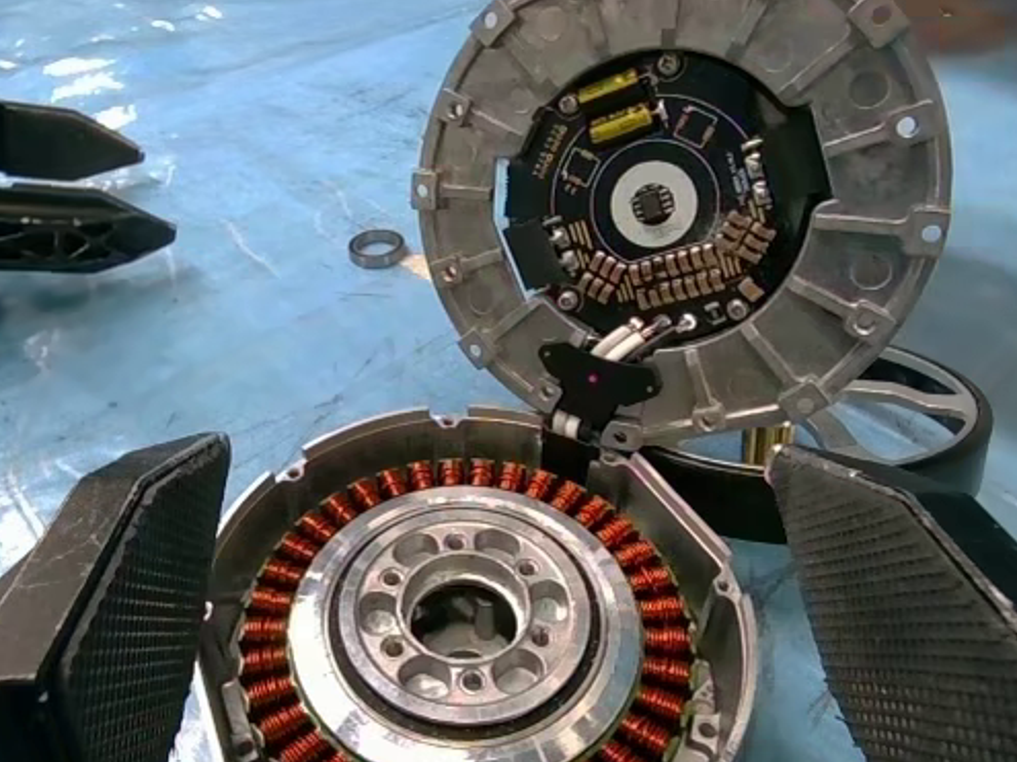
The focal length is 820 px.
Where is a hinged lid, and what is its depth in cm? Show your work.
Pixel: (683, 196)
Opposite edges: (447, 306), (929, 72)
Size in the image = sqrt((929 - 447)^2 + (306 - 72)^2) = 536 px
True size: about 9.0 cm
Depth = focal length * true size / size in the image = 820 * 9.0 / 536 = 13.8 cm
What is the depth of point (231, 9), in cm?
54.1
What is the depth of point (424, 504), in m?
0.158
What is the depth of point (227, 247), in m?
0.296
